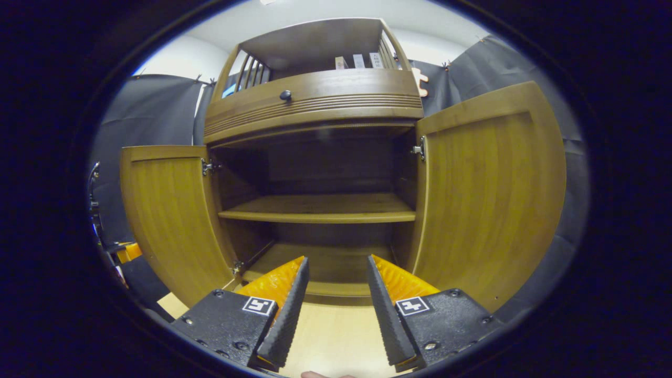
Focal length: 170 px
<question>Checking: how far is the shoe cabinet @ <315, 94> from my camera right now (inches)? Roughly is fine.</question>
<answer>The estimated depth of the shoe cabinet @ <315, 94> from the camera is 12 in.</answer>
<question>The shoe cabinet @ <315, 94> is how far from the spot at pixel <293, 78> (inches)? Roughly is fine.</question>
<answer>The straight-line distance between the spot at pixel <293, 78> and the shoe cabinet @ <315, 94> is 3 in.</answer>
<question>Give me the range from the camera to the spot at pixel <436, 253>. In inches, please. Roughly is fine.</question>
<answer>The range from the camera to the spot at pixel <436, 253> is 10 in.</answer>
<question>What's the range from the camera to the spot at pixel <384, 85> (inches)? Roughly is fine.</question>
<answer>The distance from the camera to the spot at pixel <384, 85> comes out to 11 in.</answer>
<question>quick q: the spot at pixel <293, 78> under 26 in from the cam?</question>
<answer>yes</answer>
